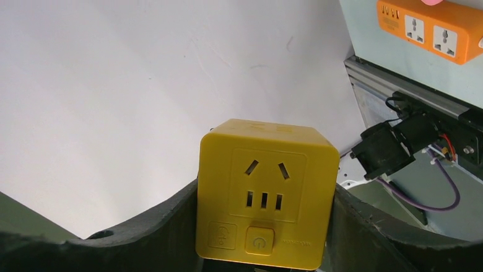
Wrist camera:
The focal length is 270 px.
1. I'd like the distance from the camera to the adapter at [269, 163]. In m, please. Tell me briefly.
Roughly 0.109 m from the viewpoint.
